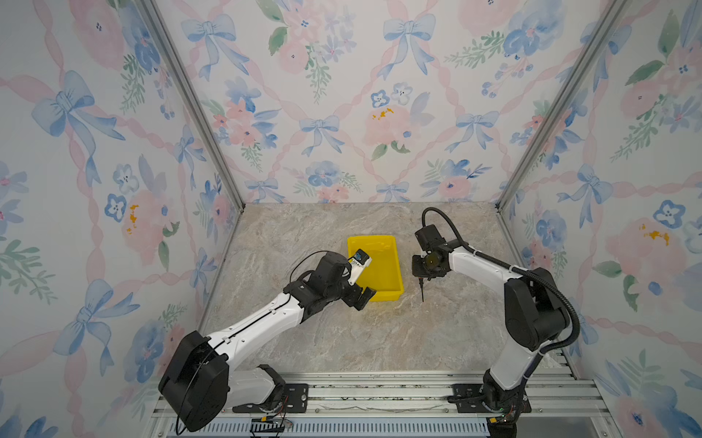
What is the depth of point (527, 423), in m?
0.729
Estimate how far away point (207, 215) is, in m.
1.012
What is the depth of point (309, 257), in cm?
67.7
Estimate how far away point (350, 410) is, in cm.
74.2
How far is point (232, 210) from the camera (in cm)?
121.9
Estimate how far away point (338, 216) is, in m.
1.186
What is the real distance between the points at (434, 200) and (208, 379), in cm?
108.9
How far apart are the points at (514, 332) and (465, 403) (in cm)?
35.8
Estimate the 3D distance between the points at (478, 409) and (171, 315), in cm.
90.4
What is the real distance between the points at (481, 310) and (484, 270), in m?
0.413
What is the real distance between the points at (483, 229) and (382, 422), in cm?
81.2
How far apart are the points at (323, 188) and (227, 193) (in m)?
0.406
